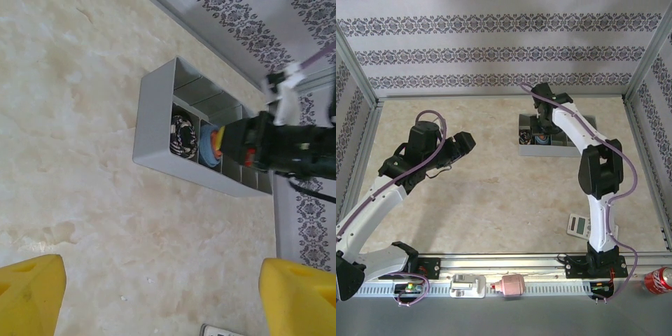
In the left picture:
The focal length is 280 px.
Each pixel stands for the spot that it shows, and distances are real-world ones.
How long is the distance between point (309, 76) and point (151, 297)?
0.733 metres

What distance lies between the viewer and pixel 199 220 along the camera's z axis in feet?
1.679

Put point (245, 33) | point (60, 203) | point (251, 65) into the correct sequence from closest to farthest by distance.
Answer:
point (60, 203), point (245, 33), point (251, 65)

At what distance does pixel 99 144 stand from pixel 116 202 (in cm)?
8.4

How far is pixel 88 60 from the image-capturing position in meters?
0.390

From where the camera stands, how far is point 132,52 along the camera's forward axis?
45.5 centimetres

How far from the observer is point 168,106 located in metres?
0.381

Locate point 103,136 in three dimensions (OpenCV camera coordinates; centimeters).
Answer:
(-9.1, -4.4, 38.9)

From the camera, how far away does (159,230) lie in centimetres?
43.7

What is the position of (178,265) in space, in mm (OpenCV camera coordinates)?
(18, 162, 456)

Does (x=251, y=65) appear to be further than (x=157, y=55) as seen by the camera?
Yes

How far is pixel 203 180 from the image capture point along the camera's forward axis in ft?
1.601

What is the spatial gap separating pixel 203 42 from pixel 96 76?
342mm

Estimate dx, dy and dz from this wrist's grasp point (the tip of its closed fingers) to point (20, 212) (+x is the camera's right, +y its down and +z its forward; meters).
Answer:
(-0.159, 0.013, 0.201)

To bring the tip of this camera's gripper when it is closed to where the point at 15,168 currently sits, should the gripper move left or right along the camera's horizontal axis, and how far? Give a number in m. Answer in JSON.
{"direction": "left", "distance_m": 0.166}

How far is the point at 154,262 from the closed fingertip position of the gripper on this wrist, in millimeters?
344

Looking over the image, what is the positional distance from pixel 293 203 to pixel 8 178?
72.0cm

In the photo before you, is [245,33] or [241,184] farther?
[245,33]

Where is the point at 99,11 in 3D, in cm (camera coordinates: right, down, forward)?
(-10.5, -24.0, 41.9)

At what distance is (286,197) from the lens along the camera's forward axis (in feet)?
2.594

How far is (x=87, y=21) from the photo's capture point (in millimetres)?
399

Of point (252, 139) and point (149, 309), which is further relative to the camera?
point (149, 309)

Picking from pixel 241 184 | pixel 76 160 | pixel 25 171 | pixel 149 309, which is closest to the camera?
pixel 25 171

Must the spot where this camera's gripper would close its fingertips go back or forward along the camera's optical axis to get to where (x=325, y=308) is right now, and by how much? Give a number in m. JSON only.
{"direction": "back", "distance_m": 0.032}

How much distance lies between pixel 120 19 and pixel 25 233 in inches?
14.14

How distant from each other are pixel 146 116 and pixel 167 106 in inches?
1.86

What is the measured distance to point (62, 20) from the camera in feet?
1.212
